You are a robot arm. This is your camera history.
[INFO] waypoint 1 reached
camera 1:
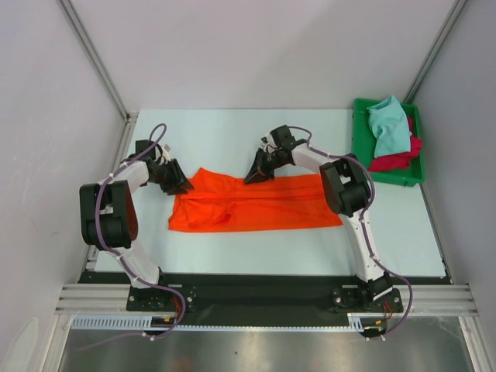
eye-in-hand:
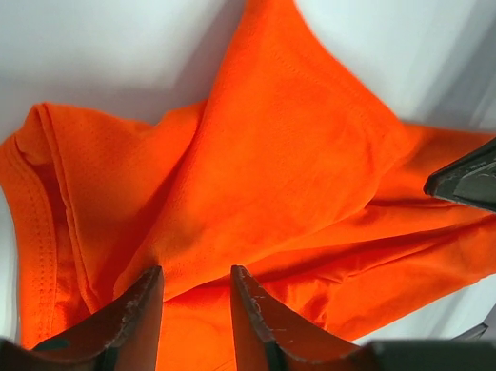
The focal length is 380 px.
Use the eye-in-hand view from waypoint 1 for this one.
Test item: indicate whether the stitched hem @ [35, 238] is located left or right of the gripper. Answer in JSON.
{"result": "left"}
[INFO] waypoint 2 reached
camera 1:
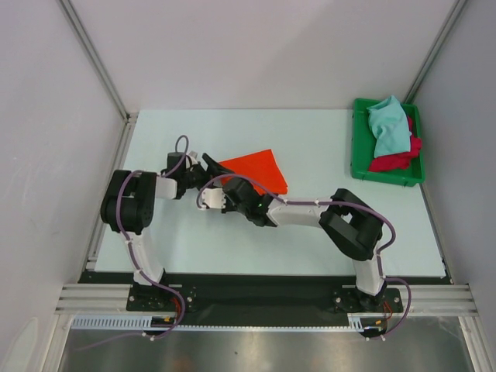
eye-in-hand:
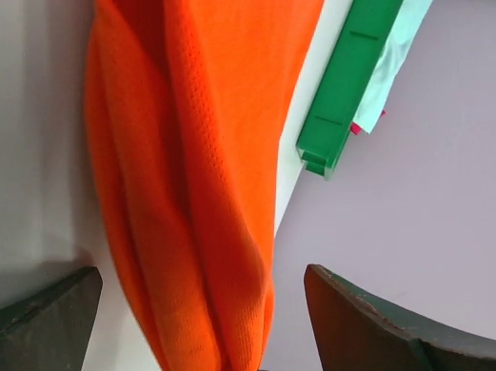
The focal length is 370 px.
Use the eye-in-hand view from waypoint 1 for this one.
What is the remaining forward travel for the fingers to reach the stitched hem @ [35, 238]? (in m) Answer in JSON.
{"result_m": 0.010}
